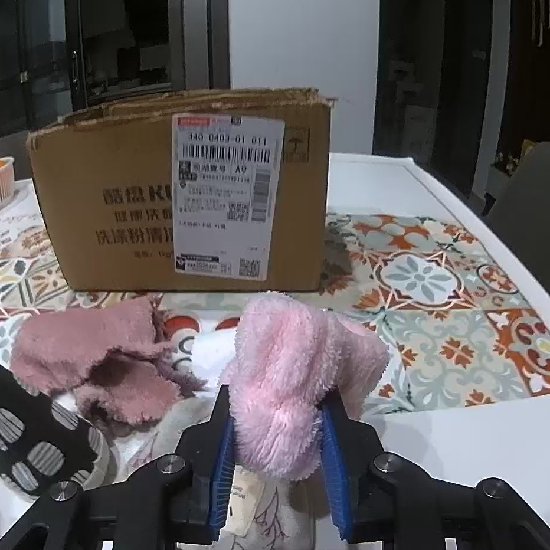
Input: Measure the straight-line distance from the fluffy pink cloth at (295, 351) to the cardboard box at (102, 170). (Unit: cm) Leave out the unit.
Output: 21
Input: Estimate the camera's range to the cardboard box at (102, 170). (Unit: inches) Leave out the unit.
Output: 9
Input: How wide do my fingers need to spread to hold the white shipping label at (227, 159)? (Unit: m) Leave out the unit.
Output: 0.07
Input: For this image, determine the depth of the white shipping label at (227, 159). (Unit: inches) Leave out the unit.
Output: 9
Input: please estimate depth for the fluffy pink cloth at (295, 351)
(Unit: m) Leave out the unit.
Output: 0.11
